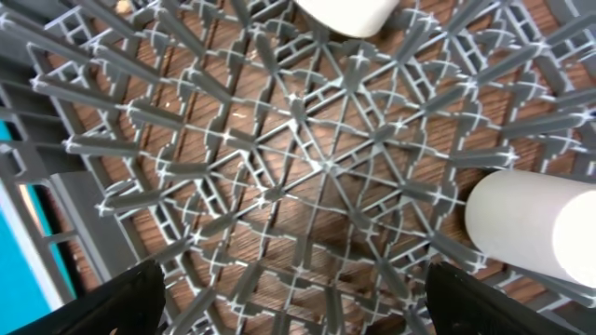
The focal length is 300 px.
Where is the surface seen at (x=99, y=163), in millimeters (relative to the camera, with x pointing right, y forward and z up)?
(-200, 307, 3)

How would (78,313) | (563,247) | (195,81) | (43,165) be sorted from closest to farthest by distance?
(78,313) → (563,247) → (195,81) → (43,165)

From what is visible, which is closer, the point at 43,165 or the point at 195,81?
the point at 195,81

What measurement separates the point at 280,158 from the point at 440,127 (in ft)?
0.51

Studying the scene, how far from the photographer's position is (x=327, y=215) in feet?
0.96

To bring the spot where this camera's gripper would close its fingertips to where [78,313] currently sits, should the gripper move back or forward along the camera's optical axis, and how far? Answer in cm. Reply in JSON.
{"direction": "back", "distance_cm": 3.4}

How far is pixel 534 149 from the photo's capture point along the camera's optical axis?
280 millimetres

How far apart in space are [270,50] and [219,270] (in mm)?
211

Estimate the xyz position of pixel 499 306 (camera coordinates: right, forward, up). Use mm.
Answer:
(44, 64, -30)

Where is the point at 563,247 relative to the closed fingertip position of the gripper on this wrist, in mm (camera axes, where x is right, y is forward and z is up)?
(156, 79, -13)

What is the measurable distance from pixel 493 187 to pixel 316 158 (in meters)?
0.15

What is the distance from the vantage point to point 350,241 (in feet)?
0.95

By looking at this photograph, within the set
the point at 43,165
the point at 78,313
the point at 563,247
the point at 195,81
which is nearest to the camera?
the point at 78,313

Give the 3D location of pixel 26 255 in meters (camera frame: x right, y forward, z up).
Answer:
(-0.188, 0.209, -0.062)

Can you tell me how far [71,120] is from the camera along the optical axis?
29.8 cm

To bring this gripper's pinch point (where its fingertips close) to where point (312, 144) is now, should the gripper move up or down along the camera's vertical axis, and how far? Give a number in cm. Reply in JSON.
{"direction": "up", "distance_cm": 5.6}

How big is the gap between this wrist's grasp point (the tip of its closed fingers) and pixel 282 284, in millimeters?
218

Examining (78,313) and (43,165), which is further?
(43,165)

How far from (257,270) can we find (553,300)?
0.27 meters

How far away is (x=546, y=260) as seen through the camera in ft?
0.60

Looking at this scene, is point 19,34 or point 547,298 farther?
point 547,298

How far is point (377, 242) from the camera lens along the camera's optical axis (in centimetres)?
28.7

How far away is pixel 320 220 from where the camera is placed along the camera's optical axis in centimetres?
29.4

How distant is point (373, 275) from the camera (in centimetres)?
28.9

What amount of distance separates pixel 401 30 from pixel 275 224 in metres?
0.22

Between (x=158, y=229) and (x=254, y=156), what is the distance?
124 mm

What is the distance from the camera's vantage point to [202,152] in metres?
0.30
